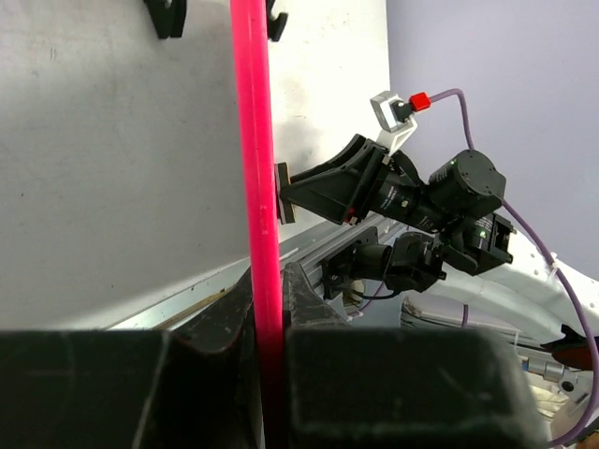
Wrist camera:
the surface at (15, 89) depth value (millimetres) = 230
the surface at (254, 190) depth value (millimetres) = 73
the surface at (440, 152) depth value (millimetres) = 783
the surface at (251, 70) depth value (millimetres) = 66
